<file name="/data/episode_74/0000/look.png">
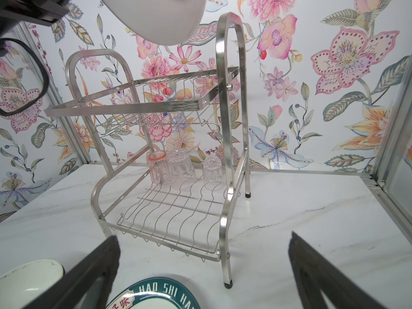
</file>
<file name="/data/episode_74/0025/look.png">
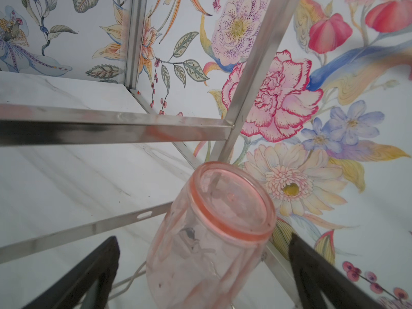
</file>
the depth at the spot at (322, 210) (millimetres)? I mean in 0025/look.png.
237
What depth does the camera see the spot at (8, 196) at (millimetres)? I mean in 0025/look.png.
182
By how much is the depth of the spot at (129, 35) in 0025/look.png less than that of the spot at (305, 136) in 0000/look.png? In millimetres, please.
81
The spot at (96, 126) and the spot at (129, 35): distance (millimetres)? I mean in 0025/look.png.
550
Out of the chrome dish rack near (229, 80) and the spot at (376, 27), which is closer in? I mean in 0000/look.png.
chrome dish rack near (229, 80)
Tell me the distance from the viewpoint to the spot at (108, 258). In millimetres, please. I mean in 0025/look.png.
86
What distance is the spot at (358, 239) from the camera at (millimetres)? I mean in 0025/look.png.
216
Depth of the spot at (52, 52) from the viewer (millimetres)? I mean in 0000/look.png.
655
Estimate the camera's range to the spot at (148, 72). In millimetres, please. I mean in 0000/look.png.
604
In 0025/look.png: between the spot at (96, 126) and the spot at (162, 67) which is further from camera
spot at (162, 67)
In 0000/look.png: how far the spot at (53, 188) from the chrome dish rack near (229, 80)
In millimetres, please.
827
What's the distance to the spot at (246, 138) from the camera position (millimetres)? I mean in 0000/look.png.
431
